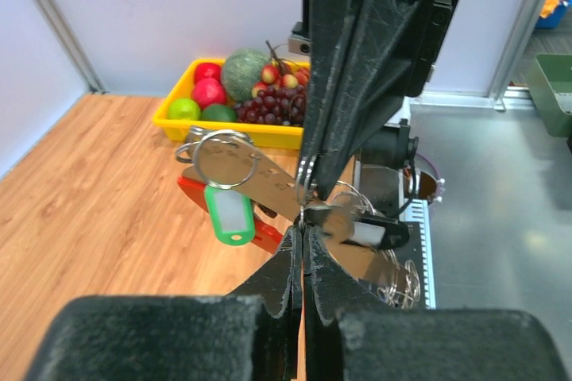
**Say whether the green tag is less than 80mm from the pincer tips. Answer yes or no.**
yes

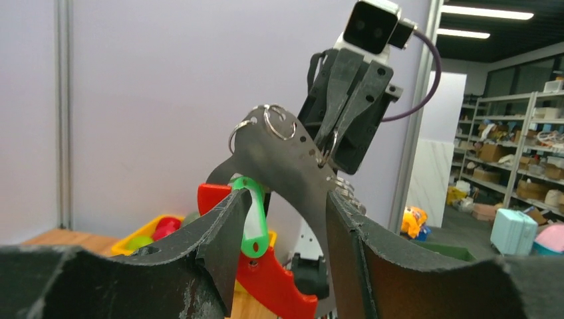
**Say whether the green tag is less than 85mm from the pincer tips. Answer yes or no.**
yes

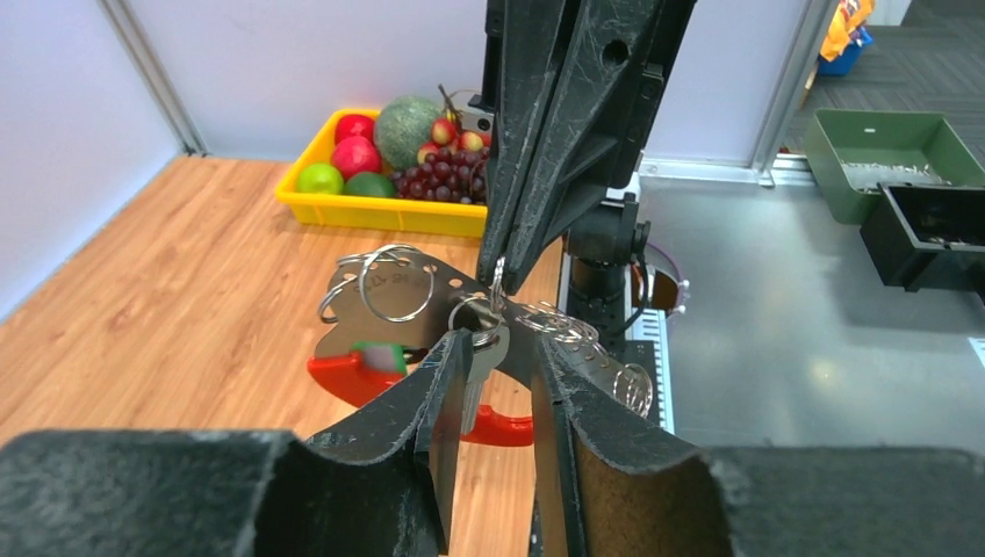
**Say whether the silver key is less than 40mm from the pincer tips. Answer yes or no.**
yes

